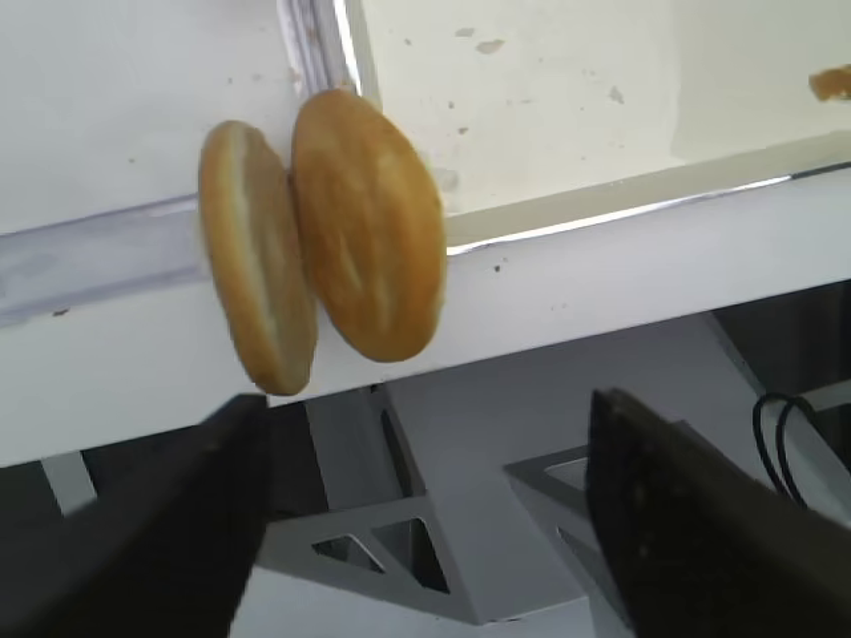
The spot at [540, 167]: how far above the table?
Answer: Its height is 0.000 m.
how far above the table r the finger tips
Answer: The tips are 0.170 m up.
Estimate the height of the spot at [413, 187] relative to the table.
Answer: Its height is 0.090 m.
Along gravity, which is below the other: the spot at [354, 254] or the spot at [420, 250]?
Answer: The spot at [354, 254] is lower.
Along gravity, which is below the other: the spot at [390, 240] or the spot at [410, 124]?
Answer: The spot at [410, 124] is lower.
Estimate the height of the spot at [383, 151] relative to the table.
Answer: Its height is 0.084 m.
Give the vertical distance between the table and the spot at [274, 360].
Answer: It's 0.094 m up.
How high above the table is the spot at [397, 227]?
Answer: It's 0.090 m up.
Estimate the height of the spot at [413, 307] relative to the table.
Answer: It's 0.090 m up.
